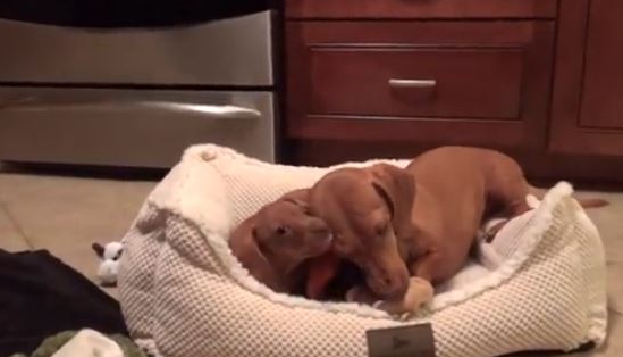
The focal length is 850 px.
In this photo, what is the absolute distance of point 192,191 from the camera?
1203mm

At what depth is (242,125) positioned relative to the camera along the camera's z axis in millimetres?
1951

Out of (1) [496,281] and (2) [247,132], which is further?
(2) [247,132]

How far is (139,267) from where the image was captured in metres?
1.16

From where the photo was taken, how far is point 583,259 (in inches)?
45.4

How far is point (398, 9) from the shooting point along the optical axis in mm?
1850

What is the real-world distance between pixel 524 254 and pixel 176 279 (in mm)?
453

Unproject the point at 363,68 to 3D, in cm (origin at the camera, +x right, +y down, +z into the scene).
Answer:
(12, -24, 191)

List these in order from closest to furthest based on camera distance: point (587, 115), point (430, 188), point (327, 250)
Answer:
point (327, 250)
point (430, 188)
point (587, 115)

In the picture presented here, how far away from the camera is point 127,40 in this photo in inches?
77.8

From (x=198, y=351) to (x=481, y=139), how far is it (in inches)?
40.0

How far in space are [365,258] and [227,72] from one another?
992 mm

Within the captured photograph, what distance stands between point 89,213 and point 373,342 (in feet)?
3.11

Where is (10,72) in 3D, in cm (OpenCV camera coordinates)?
(-73, -26, 207)

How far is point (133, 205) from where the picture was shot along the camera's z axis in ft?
6.09

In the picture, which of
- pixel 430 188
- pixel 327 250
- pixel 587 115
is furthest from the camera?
pixel 587 115

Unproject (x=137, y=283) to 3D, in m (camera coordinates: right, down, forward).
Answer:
(-0.24, 0.14, 1.16)

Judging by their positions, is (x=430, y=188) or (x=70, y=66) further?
(x=70, y=66)

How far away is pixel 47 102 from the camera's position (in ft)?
6.79

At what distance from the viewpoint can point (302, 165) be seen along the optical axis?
209 cm

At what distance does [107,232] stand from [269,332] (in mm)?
715

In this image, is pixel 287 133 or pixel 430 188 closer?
pixel 430 188

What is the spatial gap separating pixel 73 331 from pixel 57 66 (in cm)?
109
